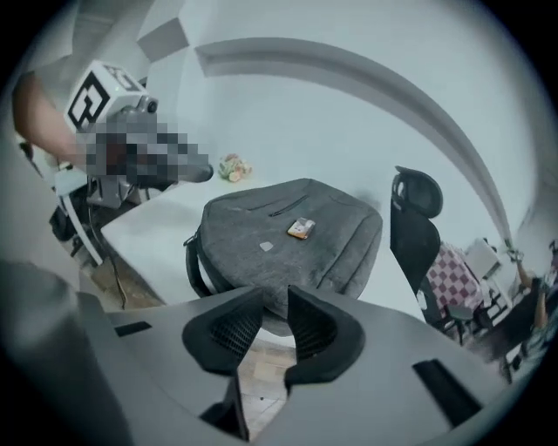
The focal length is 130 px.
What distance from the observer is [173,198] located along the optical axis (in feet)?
1.167

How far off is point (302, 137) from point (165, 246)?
2.533 feet

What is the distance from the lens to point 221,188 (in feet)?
1.564

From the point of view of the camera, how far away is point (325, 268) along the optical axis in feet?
0.636

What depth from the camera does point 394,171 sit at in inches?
24.83

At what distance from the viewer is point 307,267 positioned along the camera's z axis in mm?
193

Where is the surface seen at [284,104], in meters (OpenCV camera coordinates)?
(0.037, -0.636, 0.577)

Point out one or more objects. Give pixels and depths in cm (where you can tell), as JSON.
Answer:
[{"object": "black office chair", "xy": [417, 217]}, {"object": "backpack", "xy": [293, 230], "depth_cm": 25.2}]

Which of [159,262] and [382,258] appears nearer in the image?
[159,262]

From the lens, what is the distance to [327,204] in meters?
0.350

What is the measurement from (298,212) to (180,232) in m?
0.270

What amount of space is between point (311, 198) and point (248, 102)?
0.711 metres

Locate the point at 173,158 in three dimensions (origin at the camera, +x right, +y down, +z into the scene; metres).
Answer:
(-0.109, -0.065, 0.110)

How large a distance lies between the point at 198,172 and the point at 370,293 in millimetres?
370

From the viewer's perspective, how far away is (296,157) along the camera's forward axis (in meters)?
0.720

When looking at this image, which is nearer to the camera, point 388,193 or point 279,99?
point 279,99

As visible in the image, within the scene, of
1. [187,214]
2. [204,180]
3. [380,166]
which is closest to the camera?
[204,180]

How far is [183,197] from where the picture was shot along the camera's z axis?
1.218 ft
